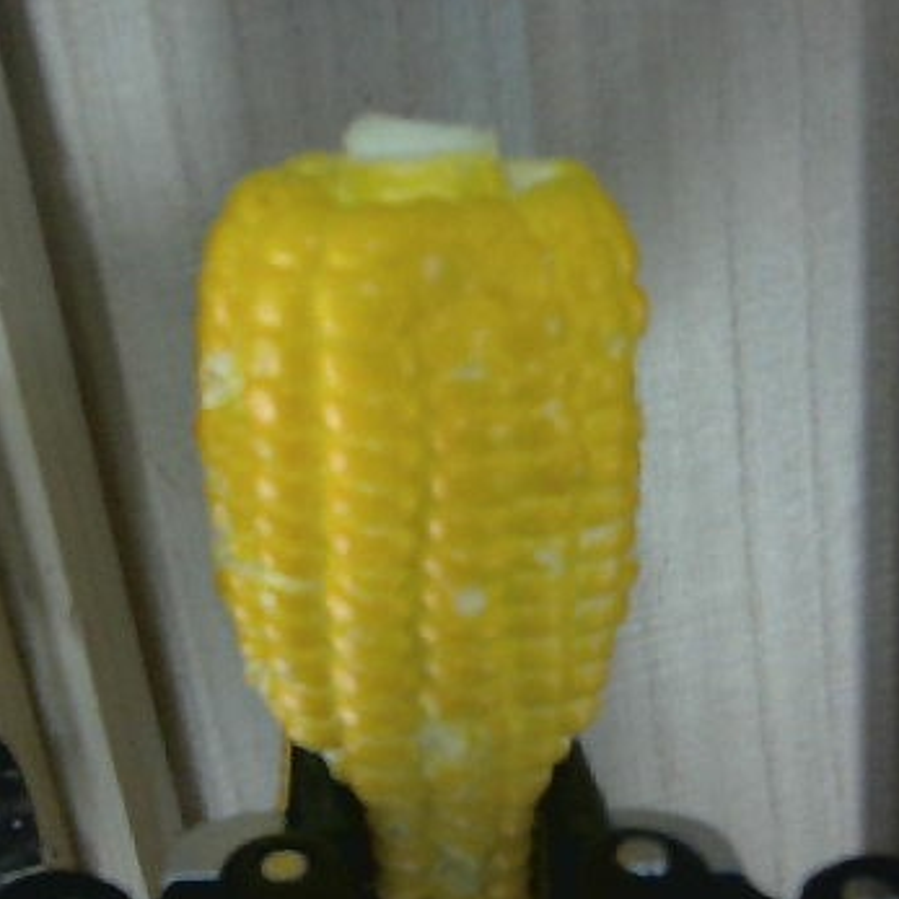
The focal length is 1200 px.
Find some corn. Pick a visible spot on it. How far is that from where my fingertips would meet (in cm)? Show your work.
Where the fingertips would meet: pixel (426, 762), depth: about 16.0 cm
Corn: pixel (421, 325), depth: about 10.6 cm
Ahead = object depth - fingertip depth = 10.6 - 16.0 = -5.4 cm
Right of the fingertips: about -0.5 cm
Down from the fingertips: about -5.8 cm
Distance = sqrt(ahead^2 + right^2 + down^2) = sqrt((-5.4)^2 + (-0.5)^2 + (-5.8)^2) = 7.9 cm
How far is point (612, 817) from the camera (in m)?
0.12
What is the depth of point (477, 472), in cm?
10.9
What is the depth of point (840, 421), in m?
0.21
